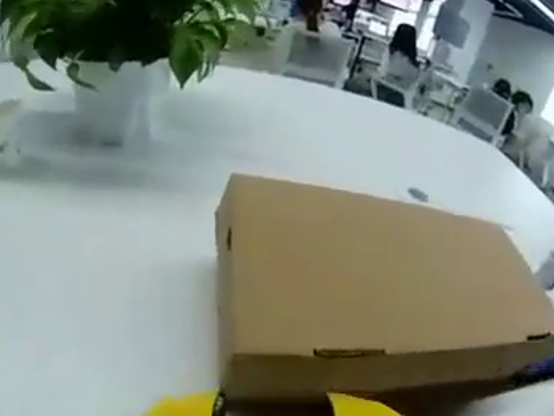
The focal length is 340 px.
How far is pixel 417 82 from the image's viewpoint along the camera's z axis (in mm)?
2439

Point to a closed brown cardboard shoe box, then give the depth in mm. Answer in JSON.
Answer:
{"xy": [378, 282], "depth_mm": 197}

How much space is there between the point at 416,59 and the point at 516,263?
2.68 metres

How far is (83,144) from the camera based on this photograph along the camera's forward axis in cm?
42.6

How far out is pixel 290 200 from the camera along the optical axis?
0.24 meters

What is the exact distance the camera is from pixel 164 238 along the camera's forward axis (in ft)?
1.03

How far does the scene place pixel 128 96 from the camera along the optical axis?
1.315ft

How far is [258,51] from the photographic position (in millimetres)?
3968

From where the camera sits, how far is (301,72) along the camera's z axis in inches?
89.00

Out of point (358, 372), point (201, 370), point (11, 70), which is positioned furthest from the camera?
point (11, 70)

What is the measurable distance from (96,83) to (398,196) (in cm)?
45.9

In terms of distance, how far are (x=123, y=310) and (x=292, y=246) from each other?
14.6 cm

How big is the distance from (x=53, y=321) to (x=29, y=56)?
1.206ft

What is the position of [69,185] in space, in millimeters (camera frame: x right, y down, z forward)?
(-244, -34, 346)

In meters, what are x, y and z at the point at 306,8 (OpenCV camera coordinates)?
(0.209, -1.371, 2.022)

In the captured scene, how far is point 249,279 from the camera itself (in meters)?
0.18

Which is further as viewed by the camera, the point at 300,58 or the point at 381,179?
the point at 300,58

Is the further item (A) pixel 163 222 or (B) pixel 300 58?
(B) pixel 300 58

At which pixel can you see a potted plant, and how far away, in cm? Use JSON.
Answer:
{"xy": [123, 19], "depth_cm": 31.4}
